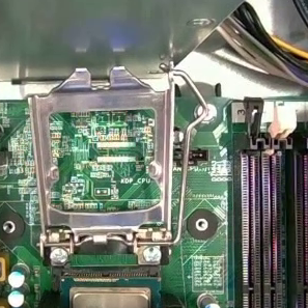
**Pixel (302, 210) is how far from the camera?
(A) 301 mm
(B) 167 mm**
B

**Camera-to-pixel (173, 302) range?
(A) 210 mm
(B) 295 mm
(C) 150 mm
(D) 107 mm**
C

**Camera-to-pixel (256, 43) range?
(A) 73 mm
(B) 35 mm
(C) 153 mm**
C

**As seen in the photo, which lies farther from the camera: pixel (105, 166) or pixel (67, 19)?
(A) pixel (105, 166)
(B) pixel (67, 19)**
A

